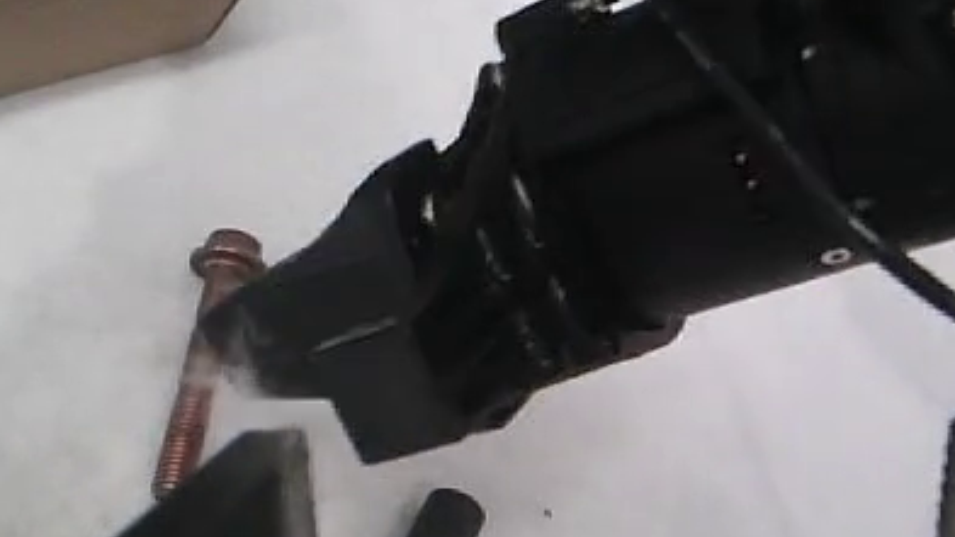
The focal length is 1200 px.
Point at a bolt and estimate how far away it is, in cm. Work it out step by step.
Location: (227, 263)
Edges: (153, 487), (237, 231)
Apparent size = √((237 - 153)² + (487 - 231)²) = 269 px
True size ≈ 7.1 cm
Distance from the camera = focal length · true size / apparent size = 1200 · 7.1 / 269 = 31.7 cm
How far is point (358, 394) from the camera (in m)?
0.227
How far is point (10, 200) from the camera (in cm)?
30.7
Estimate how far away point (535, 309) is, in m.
0.214
